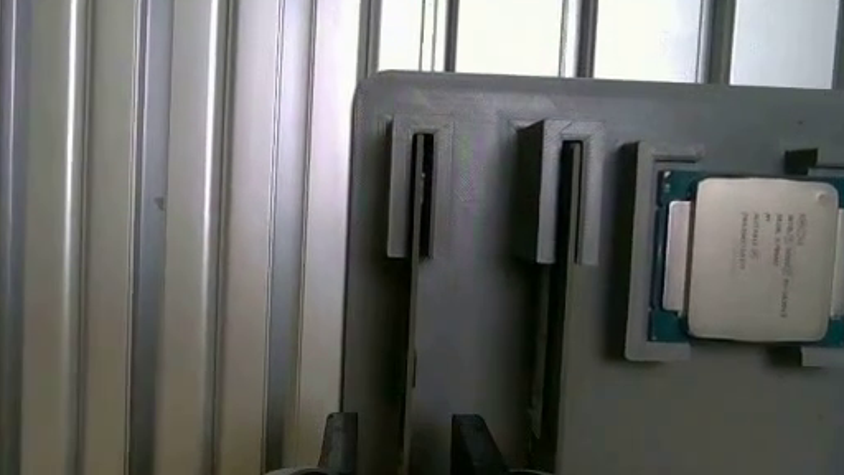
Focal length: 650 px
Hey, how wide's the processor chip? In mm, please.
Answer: 38 mm.
